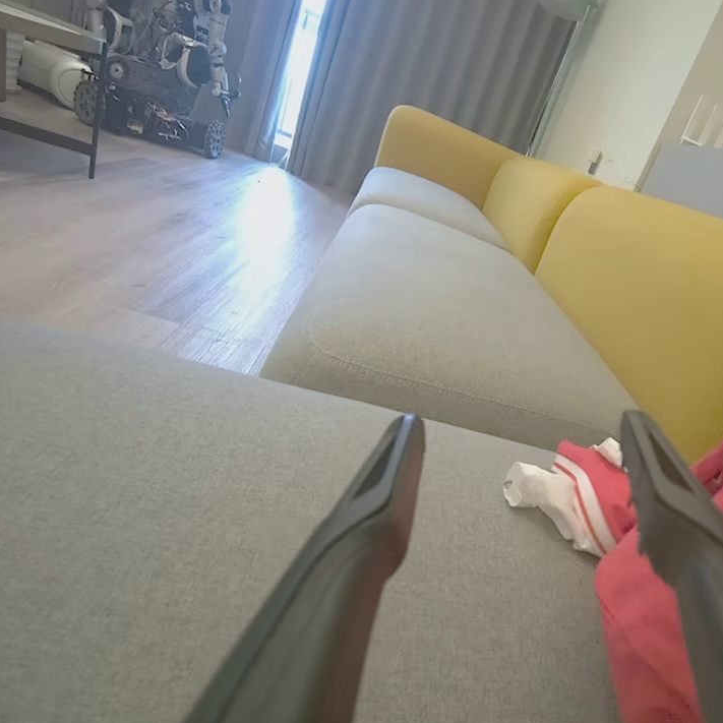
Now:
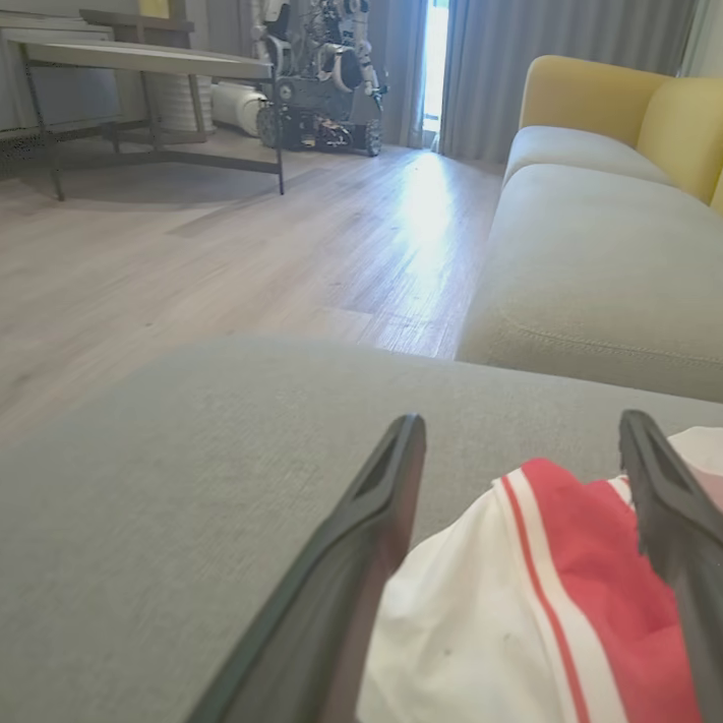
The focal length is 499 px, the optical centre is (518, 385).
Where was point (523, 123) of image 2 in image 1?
[377, 162]
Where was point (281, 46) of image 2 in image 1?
[121, 22]
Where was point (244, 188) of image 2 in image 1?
[44, 163]
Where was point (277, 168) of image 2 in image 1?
[90, 149]
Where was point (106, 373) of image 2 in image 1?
out of view
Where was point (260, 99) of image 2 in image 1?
[84, 70]
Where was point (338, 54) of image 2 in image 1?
[187, 47]
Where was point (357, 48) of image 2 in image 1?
[210, 46]
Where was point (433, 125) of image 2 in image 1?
[285, 141]
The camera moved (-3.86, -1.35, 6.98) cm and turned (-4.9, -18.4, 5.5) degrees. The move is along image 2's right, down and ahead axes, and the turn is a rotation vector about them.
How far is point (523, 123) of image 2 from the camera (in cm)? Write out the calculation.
Same point in image 1: (377, 162)
Lens distortion: small
With the camera's turn undone = (377, 162) rotated by (4.9, 18.4, -5.5) degrees = (516, 127)
Parallax in x = 516 − 523 = -7 px, too small to triangulate
Estimated depth ≈ 261.3 cm
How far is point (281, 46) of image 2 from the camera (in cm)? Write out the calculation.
Same point in image 1: (121, 22)
Lens distortion: too large to triangulate
Estimated depth ≈ 283.4 cm
